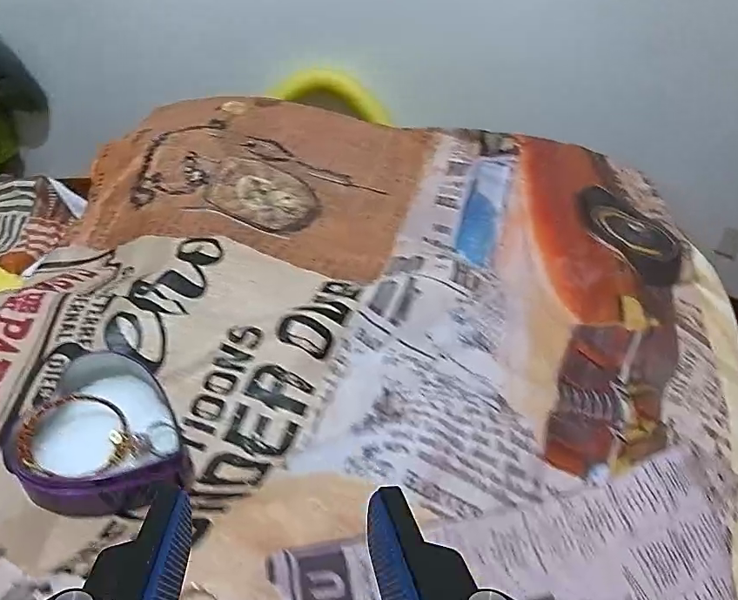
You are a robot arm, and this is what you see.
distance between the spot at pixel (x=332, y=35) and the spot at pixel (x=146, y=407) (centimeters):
122
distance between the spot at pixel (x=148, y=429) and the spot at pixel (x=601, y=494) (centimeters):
28
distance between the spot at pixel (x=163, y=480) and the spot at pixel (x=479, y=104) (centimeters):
128
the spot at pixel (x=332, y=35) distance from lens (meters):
1.26
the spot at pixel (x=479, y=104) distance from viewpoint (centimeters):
131
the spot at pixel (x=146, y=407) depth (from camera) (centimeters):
29
